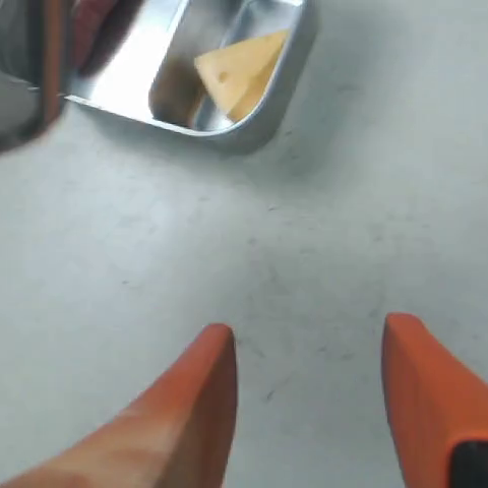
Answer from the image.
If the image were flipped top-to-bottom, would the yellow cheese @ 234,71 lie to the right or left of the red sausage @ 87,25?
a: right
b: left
a
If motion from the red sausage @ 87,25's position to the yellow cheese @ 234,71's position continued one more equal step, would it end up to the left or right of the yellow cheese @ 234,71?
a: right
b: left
a
